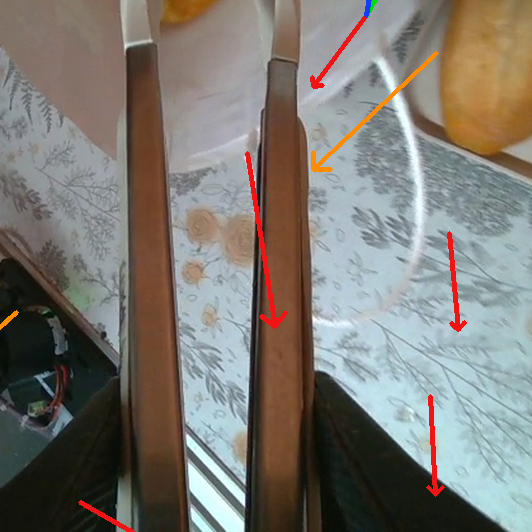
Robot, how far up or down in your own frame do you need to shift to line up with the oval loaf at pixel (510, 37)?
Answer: Up: 5 centimeters
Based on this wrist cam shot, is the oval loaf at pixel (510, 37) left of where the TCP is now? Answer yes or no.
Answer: No
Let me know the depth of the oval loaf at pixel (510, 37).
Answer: 23 centimeters
